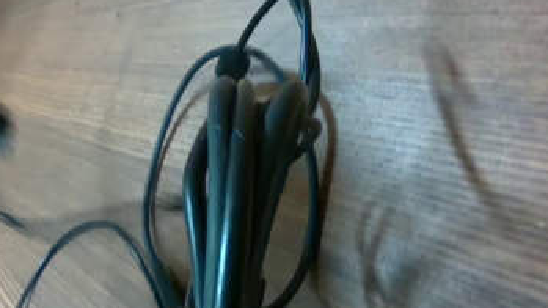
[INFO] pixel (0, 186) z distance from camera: 445 millimetres
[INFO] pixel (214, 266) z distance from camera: 76 millimetres
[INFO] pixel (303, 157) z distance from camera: 218 millimetres
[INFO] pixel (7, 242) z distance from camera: 398 millimetres
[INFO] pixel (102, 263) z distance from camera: 295 millimetres
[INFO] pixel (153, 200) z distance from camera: 280 millimetres
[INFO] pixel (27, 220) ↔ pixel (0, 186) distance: 88 millimetres
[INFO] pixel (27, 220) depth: 383 millimetres
